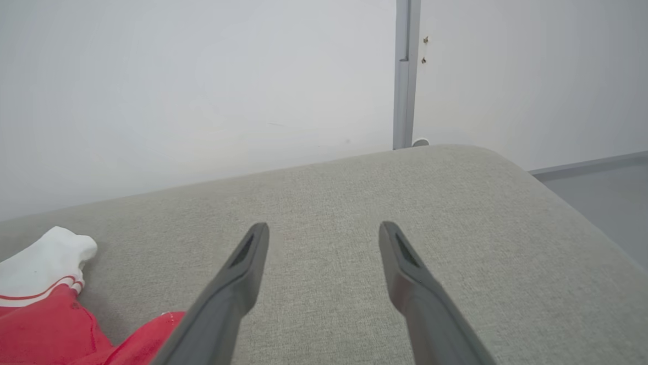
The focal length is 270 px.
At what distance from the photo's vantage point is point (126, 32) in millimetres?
429

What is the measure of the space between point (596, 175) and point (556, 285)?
93.1 centimetres

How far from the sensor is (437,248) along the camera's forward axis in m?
0.27

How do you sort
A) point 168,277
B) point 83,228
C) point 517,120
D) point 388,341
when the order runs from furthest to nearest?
point 517,120
point 83,228
point 168,277
point 388,341

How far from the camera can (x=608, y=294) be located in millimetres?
216

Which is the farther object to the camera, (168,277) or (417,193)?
(417,193)

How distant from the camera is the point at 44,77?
17.35 inches

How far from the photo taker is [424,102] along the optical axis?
63.9cm

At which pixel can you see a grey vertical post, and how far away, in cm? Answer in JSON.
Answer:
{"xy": [407, 69], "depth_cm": 58.9}

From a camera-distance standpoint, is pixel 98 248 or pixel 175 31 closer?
pixel 98 248

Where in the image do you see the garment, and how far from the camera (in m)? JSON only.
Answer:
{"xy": [33, 321], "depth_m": 0.185}

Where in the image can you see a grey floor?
(615, 184)

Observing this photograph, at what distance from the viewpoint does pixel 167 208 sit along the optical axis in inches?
14.92

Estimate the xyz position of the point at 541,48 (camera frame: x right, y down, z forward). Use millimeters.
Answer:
(489, -302, 608)

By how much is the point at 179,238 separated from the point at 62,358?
153 millimetres

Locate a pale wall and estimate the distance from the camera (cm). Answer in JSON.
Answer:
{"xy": [186, 69], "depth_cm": 47.4}

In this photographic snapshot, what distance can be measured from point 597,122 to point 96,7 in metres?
1.17

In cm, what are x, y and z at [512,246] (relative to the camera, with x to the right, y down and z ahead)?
(18.3, 6.2, 26.6)

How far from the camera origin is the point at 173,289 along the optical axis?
10.19 inches

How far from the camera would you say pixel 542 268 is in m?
0.24

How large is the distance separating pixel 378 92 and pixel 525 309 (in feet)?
1.46
